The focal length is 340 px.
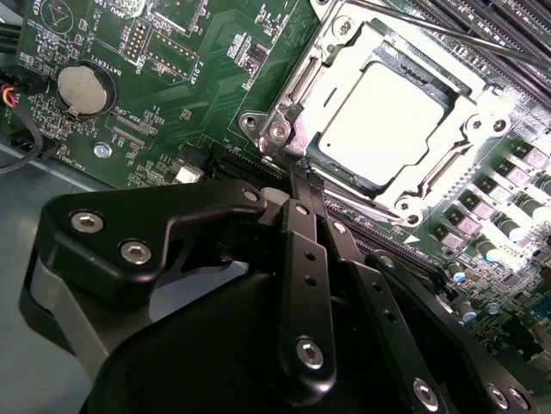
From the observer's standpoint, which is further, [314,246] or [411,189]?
[411,189]

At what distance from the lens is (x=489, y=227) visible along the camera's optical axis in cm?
17.4

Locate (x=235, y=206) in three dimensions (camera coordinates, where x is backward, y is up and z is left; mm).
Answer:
(-105, -1, 12)

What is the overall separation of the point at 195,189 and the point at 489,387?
9.1cm

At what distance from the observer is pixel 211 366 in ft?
0.205

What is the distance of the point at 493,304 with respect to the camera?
0.648ft

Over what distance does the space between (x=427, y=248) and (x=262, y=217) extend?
110 millimetres

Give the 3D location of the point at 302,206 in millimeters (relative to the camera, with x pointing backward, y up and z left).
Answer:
(-124, -1, -10)

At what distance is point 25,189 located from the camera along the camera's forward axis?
15.8cm

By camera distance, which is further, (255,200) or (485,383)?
(255,200)

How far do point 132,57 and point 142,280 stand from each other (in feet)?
0.352

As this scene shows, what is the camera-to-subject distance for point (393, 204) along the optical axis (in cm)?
16.1

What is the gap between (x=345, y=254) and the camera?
0.366 feet

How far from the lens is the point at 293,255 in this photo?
91 mm

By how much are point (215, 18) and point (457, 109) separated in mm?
103

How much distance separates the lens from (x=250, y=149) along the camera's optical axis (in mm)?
156

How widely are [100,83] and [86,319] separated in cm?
10.7

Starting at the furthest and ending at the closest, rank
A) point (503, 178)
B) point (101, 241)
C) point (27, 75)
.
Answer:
point (503, 178) > point (27, 75) > point (101, 241)

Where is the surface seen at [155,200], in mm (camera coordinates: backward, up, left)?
(-89, 1, 31)

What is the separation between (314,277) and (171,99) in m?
0.102

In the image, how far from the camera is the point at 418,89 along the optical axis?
13.5 cm

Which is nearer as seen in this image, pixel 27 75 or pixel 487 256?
pixel 27 75

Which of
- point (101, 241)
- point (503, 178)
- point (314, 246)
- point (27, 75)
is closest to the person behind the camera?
point (101, 241)
